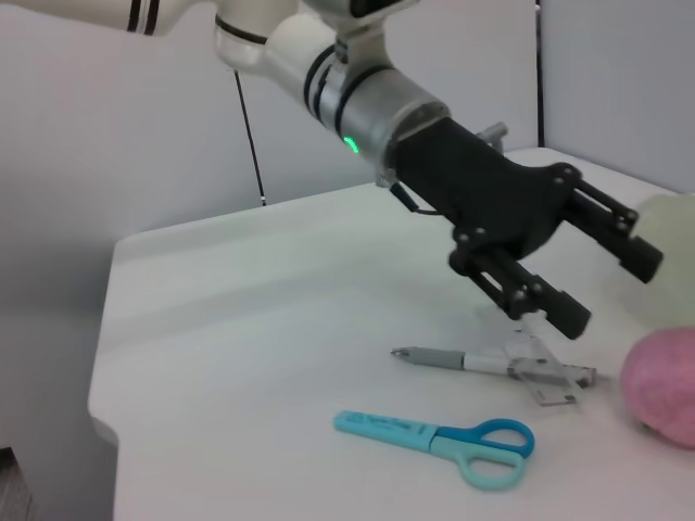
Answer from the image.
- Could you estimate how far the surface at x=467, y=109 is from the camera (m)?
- Around 0.917 meters.
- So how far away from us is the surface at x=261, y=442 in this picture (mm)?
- It's roughly 415 millimeters from the lens.
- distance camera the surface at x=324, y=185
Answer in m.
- 0.930 meters from the camera.
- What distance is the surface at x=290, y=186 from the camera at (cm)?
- About 92.2 centimeters from the camera.
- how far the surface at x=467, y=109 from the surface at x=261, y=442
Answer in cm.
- About 63.6 centimeters, straight-line.
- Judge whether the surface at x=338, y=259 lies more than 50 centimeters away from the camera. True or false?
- true
